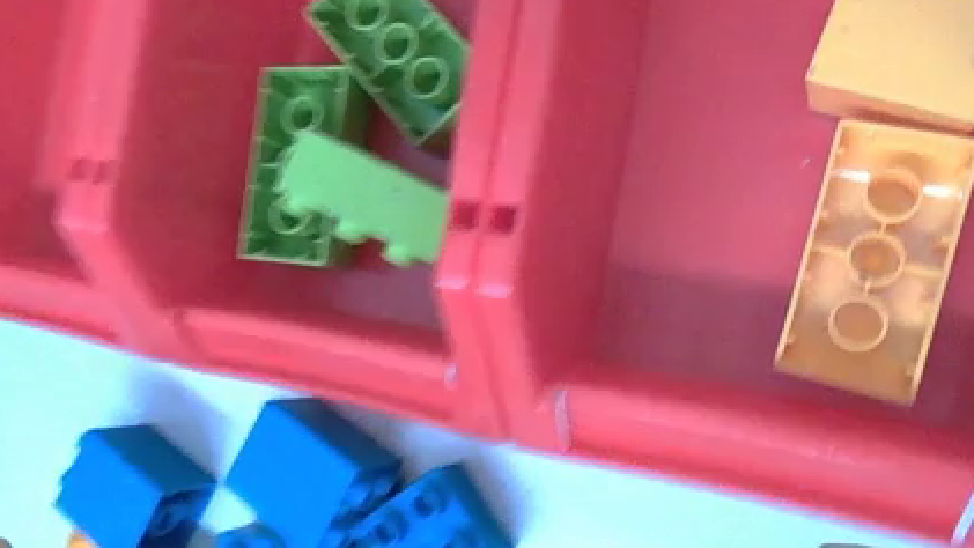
viewer distance to the green lego at (401, 52) = 291 millimeters
longest extent of the orange lego at (896, 190) = 65 millimeters
the green brick at (299, 100) z-depth = 296 millimeters
the green brick at (299, 100) to the orange lego at (896, 190) straight line = 175 millimeters
